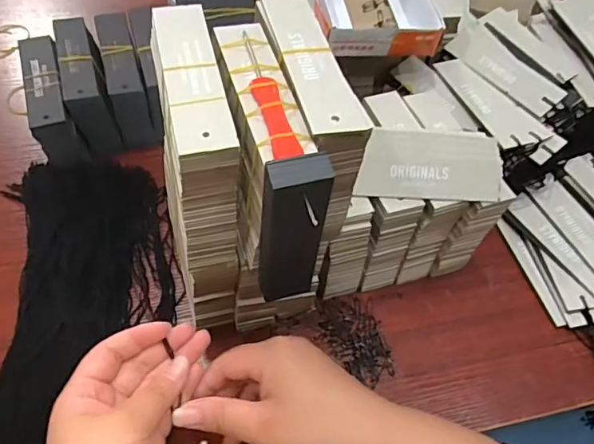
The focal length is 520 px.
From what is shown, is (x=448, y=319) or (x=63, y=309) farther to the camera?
(x=448, y=319)

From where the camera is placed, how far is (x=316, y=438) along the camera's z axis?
0.29m

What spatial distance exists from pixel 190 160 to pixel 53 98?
0.27 m

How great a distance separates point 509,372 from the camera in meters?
0.44

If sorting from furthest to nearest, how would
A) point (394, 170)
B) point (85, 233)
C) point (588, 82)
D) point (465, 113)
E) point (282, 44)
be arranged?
point (588, 82)
point (465, 113)
point (85, 233)
point (394, 170)
point (282, 44)

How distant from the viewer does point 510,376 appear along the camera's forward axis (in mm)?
436

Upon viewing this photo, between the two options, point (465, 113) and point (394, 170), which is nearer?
point (394, 170)

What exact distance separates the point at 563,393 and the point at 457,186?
0.20 metres

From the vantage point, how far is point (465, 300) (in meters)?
0.47

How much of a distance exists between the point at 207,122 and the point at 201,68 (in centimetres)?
4.3

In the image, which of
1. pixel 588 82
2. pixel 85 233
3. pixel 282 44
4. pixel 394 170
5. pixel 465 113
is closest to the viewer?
pixel 282 44

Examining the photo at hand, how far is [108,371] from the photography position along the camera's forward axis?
320mm

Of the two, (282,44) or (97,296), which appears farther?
(97,296)

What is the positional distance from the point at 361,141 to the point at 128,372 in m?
0.21

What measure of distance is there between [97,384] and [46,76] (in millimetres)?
311

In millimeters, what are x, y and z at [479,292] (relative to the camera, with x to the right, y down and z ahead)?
(165, 64, 479)

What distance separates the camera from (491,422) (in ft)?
1.36

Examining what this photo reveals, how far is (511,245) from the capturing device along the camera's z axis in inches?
20.10

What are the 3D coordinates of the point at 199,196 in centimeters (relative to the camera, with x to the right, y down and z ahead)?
(-5.6, -1.5, 29.2)

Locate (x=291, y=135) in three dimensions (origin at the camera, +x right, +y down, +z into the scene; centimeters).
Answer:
(-0.3, -4.6, 27.5)

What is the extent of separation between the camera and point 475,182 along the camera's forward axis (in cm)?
39.5

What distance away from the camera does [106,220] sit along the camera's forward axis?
452 millimetres

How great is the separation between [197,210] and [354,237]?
14.3 cm
